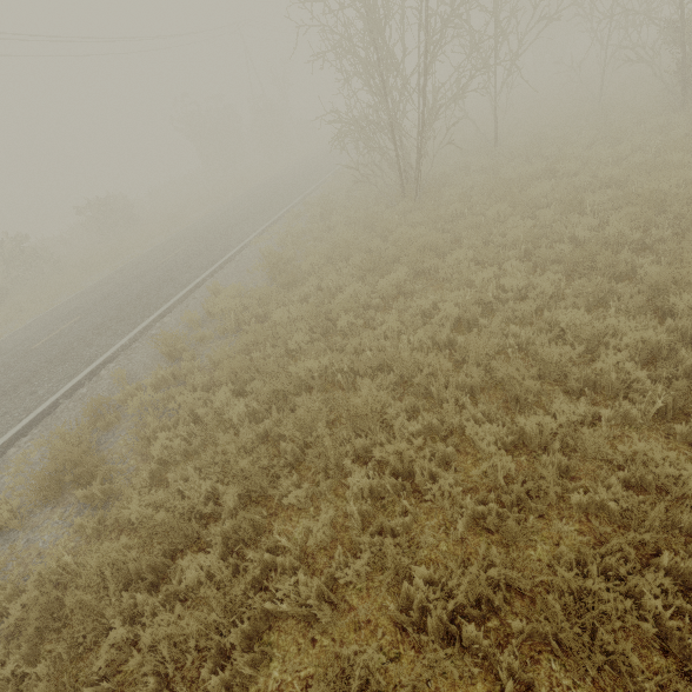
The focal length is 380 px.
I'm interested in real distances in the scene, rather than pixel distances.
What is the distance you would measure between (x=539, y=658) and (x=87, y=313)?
14.3 metres

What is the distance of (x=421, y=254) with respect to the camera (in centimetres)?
864

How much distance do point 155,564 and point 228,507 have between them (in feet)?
3.25

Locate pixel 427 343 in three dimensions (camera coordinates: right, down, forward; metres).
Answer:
(1.34, -0.05, 6.20)

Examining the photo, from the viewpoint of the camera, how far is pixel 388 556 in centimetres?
345

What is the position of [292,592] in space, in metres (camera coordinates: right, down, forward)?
(-0.52, 2.39, 3.59)

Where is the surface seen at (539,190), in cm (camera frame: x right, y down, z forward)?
(512, -412, 1010)

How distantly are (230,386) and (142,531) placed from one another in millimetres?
2698

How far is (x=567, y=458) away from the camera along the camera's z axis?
13.8ft

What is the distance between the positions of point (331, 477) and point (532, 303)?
416 centimetres

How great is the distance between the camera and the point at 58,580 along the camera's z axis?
4.40 meters

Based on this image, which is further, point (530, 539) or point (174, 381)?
point (174, 381)

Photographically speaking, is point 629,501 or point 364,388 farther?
point 364,388

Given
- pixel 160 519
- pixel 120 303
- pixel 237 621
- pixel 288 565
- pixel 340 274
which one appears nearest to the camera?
pixel 237 621

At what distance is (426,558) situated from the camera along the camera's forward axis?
3747mm

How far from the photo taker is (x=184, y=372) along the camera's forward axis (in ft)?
24.7

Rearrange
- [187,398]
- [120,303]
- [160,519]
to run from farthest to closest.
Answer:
[120,303] → [187,398] → [160,519]

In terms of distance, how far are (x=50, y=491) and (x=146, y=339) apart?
16.5 feet

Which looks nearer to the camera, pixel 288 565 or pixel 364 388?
pixel 288 565

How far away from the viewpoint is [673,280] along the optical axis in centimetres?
559

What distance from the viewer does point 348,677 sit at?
3136mm

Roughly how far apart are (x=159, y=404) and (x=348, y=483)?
3.96 meters
